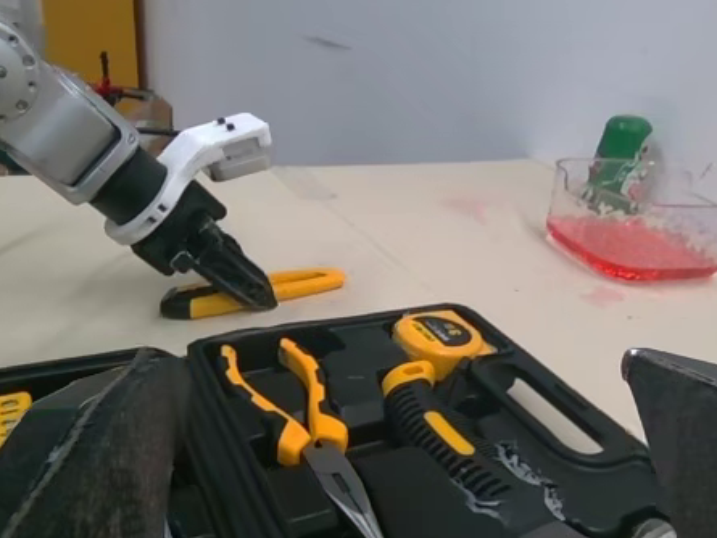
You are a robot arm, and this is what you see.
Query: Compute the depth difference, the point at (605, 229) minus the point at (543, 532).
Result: Close to 35.4 cm.
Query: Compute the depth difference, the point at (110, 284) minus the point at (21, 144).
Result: Close to 11.4 cm.
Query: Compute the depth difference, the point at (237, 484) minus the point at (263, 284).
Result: Close to -17.6 cm.
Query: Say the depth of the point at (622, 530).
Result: Looks like 26.1 cm.
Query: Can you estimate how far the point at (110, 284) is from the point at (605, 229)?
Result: That's roughly 44.3 cm.
